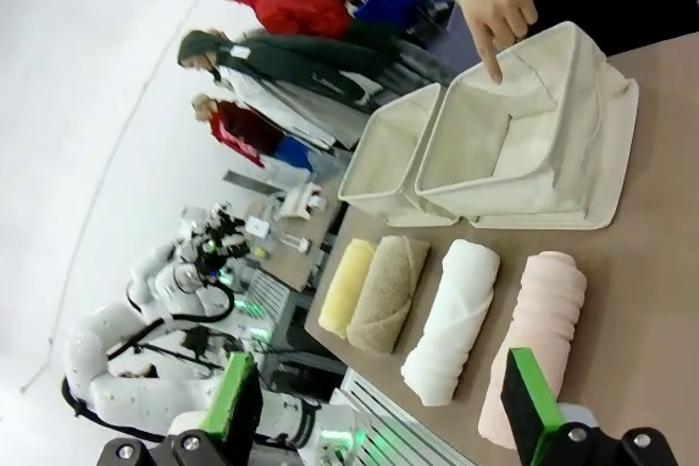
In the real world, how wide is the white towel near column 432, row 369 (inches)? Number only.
2.7
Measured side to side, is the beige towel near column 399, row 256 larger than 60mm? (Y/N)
Y
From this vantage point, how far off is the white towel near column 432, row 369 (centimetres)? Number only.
56.7
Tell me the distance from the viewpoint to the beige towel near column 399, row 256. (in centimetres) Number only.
76.1
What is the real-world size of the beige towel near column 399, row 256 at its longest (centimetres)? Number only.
20.3
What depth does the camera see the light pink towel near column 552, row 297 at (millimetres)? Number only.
439
